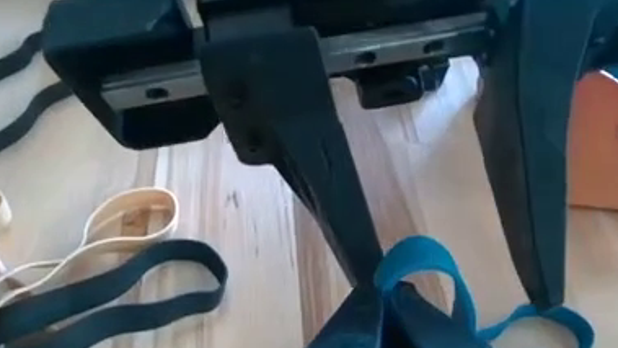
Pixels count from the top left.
[request] Work out how far pixel <504, 340> is from the camera's viewpoint.
[reply] 11.6 inches.
[request] What's the camera's distance to pixel <436, 31>?
[reply] 6.0 inches.
[request] Quick one: depth of pixel <328, 146>?
[reply] 5.2 inches.
